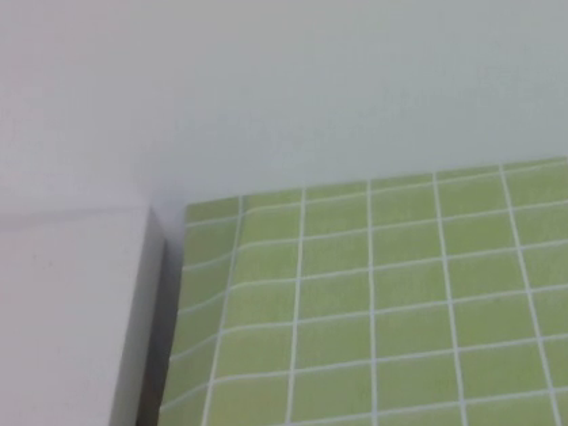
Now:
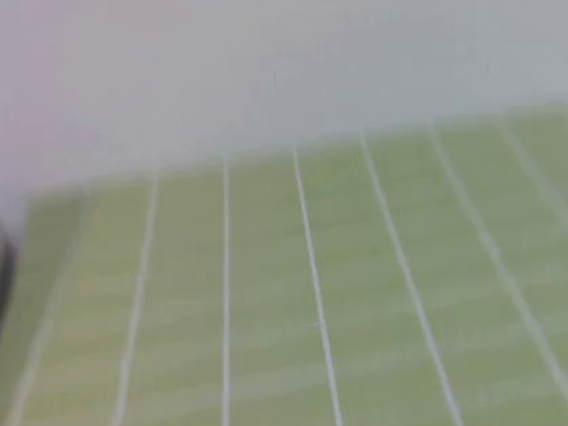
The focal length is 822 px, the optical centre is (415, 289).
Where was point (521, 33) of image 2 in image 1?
out of view
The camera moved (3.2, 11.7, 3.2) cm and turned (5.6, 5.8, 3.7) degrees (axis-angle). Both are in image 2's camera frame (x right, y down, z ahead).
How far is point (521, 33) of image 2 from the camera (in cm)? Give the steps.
In image 1: out of view, so can't triangulate
Estimated depth: about 62.6 cm
